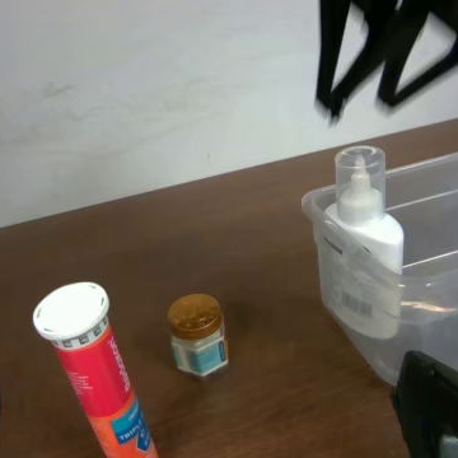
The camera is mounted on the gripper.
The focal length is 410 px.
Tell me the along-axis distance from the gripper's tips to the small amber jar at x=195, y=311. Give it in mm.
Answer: 168 millimetres along the approach axis.
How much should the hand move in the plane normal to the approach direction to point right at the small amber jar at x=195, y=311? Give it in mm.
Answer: In the end effector's frame, pointing the fingers straight at the small amber jar at x=195, y=311 calls for a shift of 4 millimetres left and 109 millimetres down.
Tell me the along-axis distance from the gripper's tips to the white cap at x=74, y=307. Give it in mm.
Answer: 74 millimetres along the approach axis.
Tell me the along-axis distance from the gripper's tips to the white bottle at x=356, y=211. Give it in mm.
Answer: 169 millimetres along the approach axis.
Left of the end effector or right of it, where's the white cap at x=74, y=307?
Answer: Should be left.
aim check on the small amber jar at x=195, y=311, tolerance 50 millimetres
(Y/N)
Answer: N
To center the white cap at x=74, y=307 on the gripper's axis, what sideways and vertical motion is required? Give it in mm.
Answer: In the gripper's own frame, pointing the fingers straight at the white cap at x=74, y=307 calls for a shift of 54 millimetres left and 36 millimetres down.
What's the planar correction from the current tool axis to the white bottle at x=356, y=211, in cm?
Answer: The in-plane displacement from the gripper axis to the white bottle at x=356, y=211 amounts to 9.9 centimetres right and 3.3 centimetres down.
